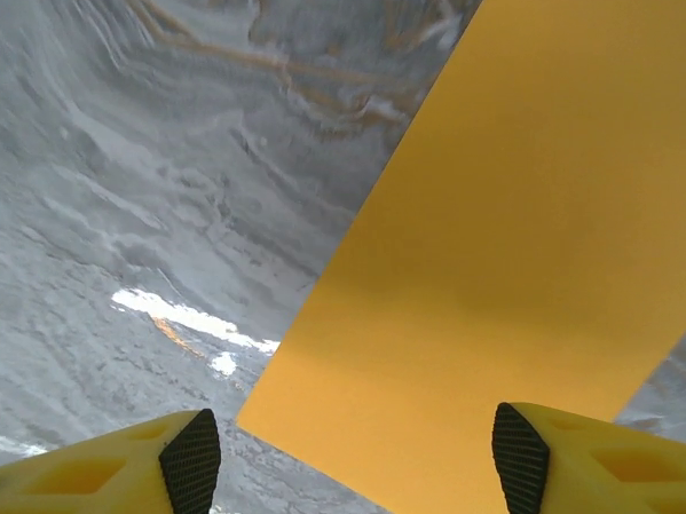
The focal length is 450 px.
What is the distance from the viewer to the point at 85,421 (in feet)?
0.46

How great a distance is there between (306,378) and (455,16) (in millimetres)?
104

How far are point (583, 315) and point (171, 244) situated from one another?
116 mm

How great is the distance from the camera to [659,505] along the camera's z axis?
0.186 feet

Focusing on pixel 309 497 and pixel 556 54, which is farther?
pixel 309 497

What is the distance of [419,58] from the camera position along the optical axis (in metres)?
0.11

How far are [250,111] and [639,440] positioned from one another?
107mm

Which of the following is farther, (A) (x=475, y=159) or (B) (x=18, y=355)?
(B) (x=18, y=355)

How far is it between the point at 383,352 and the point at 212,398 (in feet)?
0.18

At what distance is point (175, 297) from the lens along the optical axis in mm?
128

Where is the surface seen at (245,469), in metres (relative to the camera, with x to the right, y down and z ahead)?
(-0.031, 0.067, 0.141)

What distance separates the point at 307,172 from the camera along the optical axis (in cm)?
11.8

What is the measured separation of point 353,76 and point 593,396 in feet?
0.37

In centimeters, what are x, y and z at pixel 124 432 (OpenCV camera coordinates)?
(-3.9, 3.1, 8.0)

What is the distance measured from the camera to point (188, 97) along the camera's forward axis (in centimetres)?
11.5

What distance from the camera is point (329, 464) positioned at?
139 mm

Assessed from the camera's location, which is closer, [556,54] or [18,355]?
[556,54]

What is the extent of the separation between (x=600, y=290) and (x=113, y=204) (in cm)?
13.5

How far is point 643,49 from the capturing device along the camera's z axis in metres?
0.11

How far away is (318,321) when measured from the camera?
0.13 metres

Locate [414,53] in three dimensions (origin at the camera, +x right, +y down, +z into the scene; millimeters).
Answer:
(17, -50, 109)
